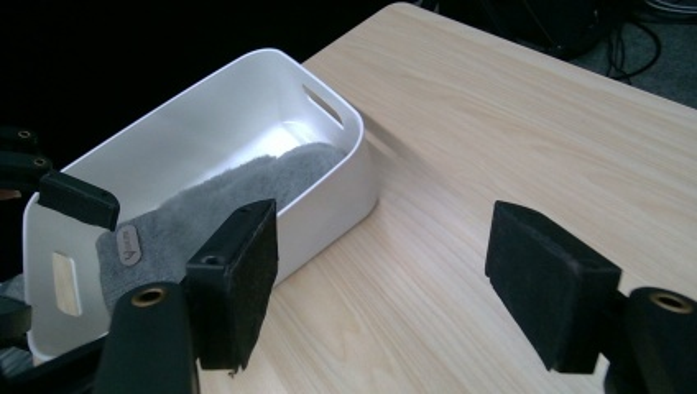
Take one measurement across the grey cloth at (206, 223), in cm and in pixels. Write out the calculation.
True size ≈ 22.1 cm
Edge pixels: (101, 277), (344, 153)
Apparent size = sqrt((344 - 101)^2 + (277 - 153)^2) = 273 px
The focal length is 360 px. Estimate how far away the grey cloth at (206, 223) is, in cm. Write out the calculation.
Distance from the camera = focal length * true size / apparent size = 360 * 22.1 / 273 = 29.1 cm
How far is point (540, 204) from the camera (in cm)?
29.9
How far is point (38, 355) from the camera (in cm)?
23.7
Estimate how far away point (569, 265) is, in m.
0.068
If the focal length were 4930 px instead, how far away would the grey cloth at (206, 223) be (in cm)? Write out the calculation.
Distance from the camera = focal length * true size / apparent size = 4930 * 22.1 / 273 = 399.1 cm
